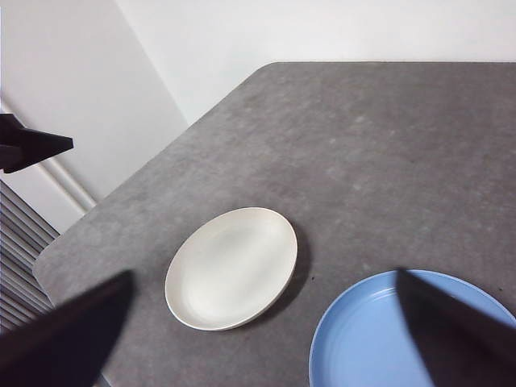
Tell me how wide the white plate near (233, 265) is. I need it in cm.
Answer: 19.9 cm
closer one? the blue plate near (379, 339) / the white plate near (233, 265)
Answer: The blue plate
